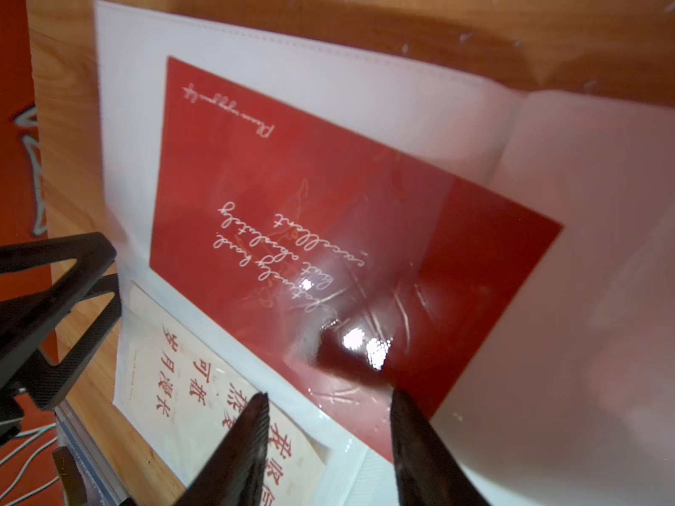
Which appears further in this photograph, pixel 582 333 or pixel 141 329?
pixel 141 329

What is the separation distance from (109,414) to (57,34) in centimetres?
33.3

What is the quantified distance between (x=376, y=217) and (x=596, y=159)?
0.06 metres

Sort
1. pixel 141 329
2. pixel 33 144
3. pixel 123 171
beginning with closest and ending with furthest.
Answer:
1. pixel 123 171
2. pixel 141 329
3. pixel 33 144

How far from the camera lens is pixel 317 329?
11.5 centimetres

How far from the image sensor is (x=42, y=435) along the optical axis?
418 millimetres

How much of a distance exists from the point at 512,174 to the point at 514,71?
0.03m

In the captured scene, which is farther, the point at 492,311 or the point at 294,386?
the point at 294,386

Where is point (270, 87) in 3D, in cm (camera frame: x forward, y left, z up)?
(10.0, 2.4, 5.6)

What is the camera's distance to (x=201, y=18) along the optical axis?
0.406 ft

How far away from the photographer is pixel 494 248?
0.08 metres

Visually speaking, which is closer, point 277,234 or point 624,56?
point 624,56

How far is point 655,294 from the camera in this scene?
2.78 inches

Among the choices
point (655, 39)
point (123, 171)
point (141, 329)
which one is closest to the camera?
point (655, 39)

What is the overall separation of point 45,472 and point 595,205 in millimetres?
718

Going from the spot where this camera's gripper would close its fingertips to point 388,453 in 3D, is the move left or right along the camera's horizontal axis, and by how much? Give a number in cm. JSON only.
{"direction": "right", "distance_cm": 2.1}

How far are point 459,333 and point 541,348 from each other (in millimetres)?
22

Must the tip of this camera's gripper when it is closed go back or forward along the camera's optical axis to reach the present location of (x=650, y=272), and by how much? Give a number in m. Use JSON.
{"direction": "back", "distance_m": 0.026}

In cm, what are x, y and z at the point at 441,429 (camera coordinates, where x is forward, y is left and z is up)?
(10.1, -3.6, -5.8)

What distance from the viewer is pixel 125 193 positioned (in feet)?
0.53

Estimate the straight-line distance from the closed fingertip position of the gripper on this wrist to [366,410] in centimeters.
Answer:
2.3

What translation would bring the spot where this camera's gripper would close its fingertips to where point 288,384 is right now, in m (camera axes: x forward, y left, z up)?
(0.032, 0.021, -0.006)

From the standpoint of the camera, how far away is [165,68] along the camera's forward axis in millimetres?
123

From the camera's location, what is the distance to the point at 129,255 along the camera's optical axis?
0.568 ft

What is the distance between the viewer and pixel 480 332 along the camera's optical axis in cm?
8.9

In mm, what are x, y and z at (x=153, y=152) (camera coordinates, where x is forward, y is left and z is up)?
(139, 92, 47)

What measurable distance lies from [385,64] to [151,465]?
34.8cm
